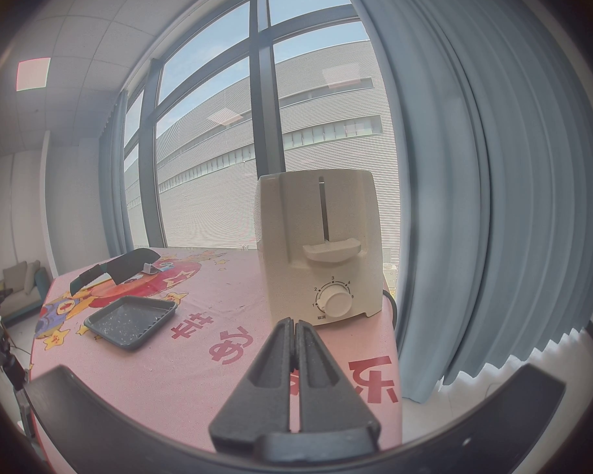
(1) Need depth of point column 368, row 151 from the camera. Give it in millimeters.
Solution: 586
(2) So how far away from us is the toaster at column 318, row 246 in this picture, in millimeters?
Solution: 149
(3) What depth would a depth sensor at the camera report for point column 368, row 264, in millimeters?
Solution: 161
(4) Depth to point column 359, row 103, please. Give it in millimeters.
Solution: 548
(5) What depth does the camera see point column 433, row 257 at, in millimeters?
Solution: 440
(6) nearer the camera? point column 297, row 95 or point column 229, row 227
Solution: point column 297, row 95
(7) i need the depth for point column 190, row 246
Give it in millimeters.
Solution: 1229
